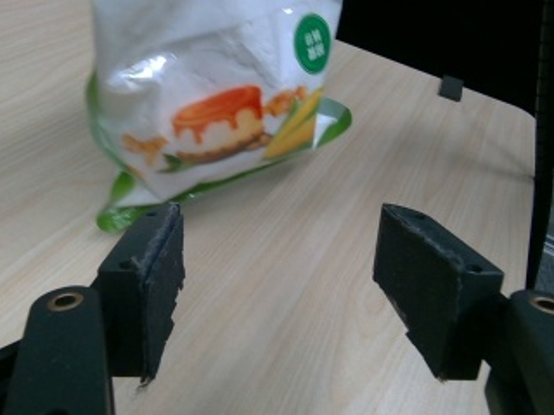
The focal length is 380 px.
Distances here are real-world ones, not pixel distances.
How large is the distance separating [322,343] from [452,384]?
0.199 feet

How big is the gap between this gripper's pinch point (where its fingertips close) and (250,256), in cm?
9.2

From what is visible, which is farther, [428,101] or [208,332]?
[428,101]

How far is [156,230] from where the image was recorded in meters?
0.08

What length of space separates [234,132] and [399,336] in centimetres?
12.6

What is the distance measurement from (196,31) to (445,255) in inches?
5.01

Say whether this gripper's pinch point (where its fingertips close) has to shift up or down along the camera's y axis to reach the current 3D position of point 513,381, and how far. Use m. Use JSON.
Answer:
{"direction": "down", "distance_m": 0.022}

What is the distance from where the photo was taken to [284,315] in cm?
18.4

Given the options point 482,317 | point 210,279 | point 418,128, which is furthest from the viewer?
point 418,128

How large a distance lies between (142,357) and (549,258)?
141.1 centimetres

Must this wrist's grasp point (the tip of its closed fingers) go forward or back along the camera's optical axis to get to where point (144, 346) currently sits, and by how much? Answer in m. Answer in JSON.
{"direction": "back", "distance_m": 0.044}

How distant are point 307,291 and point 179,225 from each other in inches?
4.54

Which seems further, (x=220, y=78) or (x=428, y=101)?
(x=428, y=101)

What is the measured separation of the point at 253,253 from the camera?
0.20 metres

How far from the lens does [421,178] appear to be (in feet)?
0.91

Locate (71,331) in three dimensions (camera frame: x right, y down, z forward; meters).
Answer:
(-0.032, 0.020, 0.057)

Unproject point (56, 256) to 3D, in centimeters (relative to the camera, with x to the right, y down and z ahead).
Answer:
(-11.1, 2.5, 18.1)

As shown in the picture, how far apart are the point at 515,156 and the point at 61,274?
0.34m

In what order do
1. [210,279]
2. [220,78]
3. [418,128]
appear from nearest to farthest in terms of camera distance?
[220,78], [210,279], [418,128]

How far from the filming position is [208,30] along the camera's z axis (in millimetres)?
152

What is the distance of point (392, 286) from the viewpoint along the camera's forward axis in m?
0.10

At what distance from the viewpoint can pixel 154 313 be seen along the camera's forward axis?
0.241 ft

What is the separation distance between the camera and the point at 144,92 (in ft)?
0.49

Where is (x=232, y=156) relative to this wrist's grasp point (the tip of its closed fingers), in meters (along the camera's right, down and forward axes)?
(-0.022, -0.032, 0.068)

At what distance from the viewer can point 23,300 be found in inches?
6.41

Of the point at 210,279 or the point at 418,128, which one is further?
the point at 418,128

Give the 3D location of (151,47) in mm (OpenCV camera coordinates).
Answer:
(-51, -65, 147)
